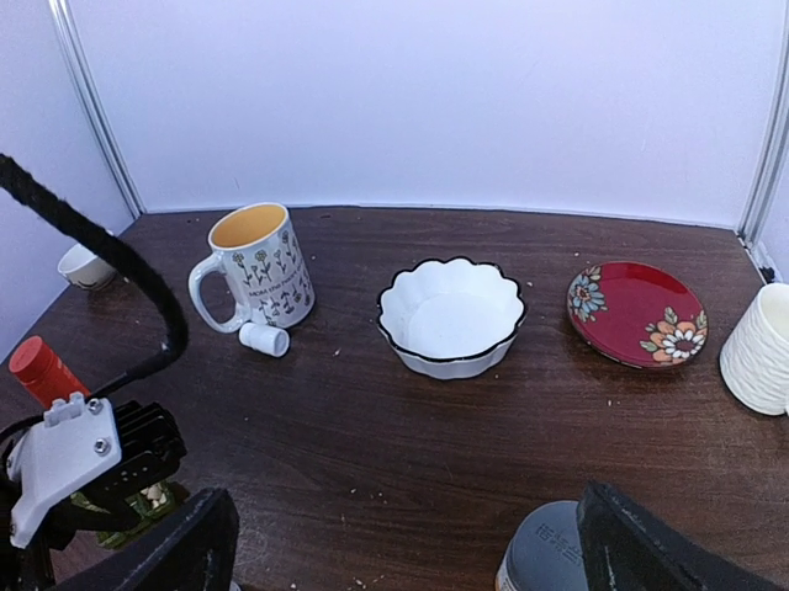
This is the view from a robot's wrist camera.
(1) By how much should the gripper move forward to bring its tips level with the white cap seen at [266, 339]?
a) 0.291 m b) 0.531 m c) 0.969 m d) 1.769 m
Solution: a) 0.291 m
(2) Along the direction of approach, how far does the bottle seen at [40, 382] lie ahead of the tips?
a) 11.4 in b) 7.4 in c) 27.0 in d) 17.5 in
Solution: b) 7.4 in
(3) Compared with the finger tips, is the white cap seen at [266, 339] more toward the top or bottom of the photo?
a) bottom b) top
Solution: b) top
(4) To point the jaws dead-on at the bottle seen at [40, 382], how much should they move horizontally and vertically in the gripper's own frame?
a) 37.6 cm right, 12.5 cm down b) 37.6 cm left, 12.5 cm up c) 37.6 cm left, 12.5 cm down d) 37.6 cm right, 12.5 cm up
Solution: c) 37.6 cm left, 12.5 cm down
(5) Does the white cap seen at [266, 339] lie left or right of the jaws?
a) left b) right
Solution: a) left
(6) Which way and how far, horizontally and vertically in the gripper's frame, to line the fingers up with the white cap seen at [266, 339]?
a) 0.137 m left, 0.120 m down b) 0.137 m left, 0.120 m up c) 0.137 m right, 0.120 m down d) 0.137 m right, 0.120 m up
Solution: a) 0.137 m left, 0.120 m down
